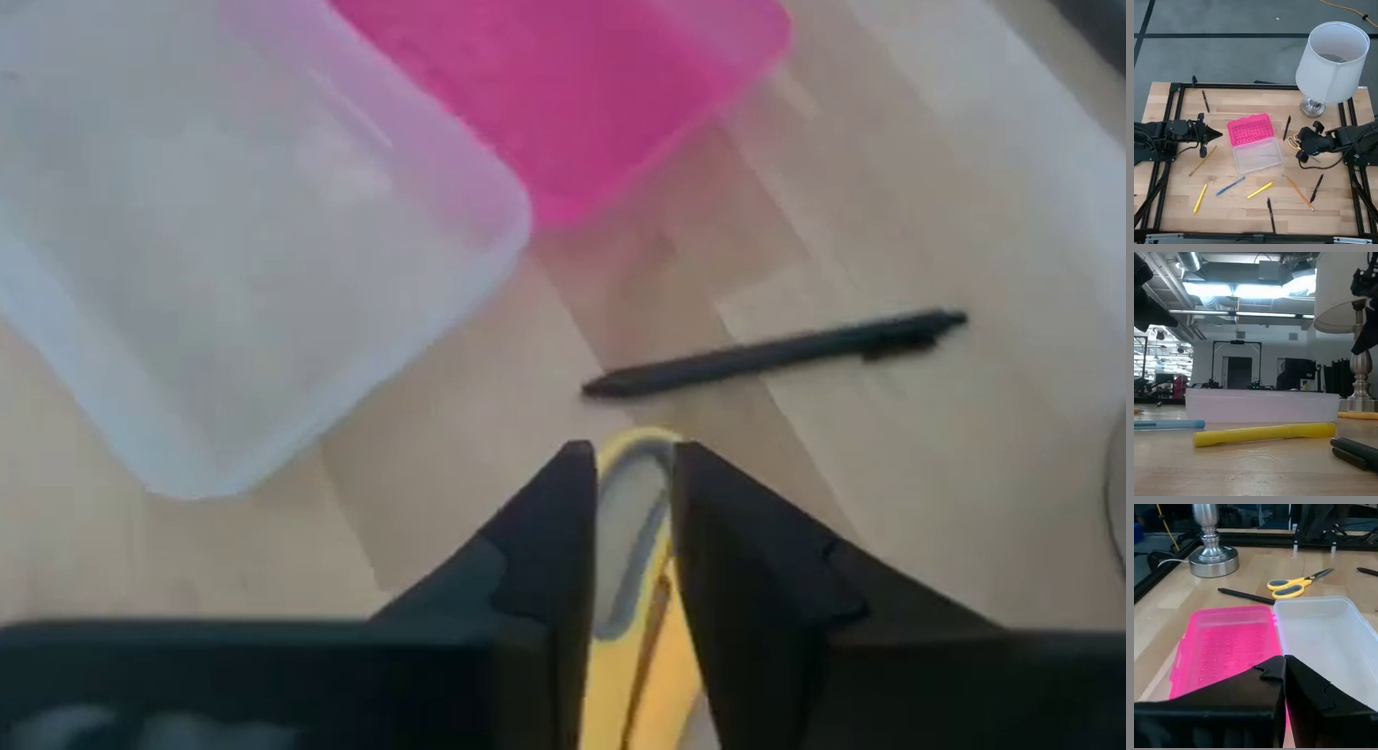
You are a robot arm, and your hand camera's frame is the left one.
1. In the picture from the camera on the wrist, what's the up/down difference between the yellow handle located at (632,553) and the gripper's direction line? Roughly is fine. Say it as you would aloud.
down: three inches
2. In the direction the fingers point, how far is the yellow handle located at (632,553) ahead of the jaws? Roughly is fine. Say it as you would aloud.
three inches
